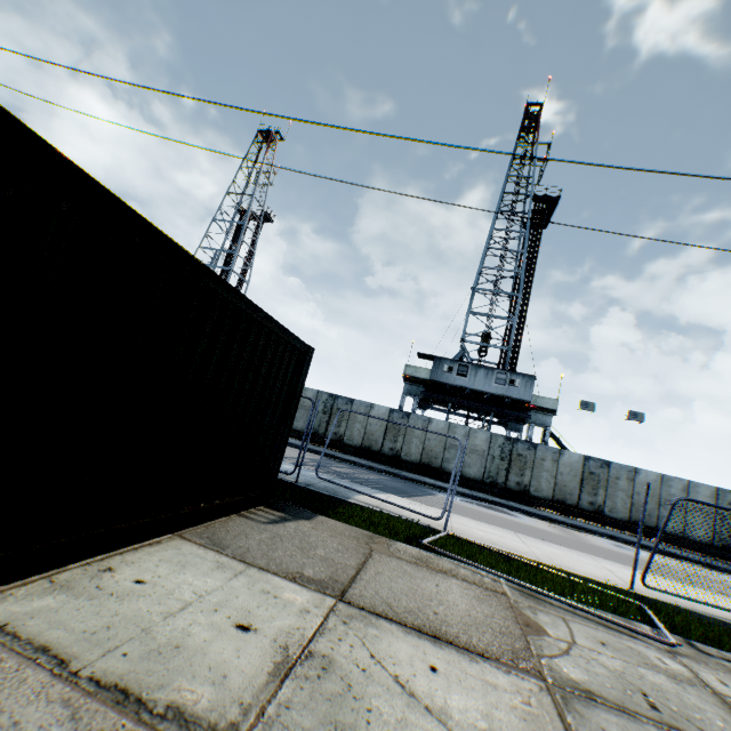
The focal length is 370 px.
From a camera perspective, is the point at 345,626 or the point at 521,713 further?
the point at 345,626

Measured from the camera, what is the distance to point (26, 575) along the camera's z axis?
9.23ft

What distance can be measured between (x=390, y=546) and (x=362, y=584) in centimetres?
185

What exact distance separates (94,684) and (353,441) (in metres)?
20.9

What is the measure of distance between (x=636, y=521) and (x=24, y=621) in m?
24.0

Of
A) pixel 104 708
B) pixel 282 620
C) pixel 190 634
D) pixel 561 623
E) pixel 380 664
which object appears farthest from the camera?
pixel 561 623

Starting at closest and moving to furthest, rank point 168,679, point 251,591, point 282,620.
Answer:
point 168,679 → point 282,620 → point 251,591

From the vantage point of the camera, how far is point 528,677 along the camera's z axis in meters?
3.25

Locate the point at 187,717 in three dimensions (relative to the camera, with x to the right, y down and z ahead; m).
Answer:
(-0.97, 1.92, 1.99)

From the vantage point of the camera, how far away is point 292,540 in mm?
5121

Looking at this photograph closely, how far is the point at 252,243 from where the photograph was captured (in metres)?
47.1

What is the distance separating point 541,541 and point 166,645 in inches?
406

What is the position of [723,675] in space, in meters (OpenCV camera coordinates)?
(4.31, 3.74, 4.40)

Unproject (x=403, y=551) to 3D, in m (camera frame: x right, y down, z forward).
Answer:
(0.63, 3.04, 5.99)

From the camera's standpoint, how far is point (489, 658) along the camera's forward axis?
3404 millimetres

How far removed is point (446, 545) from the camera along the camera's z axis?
7.02m

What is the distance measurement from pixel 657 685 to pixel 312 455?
52.9ft

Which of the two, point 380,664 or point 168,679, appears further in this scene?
point 380,664

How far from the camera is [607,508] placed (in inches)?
758

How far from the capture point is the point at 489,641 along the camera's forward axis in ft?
12.2

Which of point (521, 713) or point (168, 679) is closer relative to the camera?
point (168, 679)

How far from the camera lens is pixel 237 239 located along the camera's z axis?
4825 cm

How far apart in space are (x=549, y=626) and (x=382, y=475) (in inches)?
533
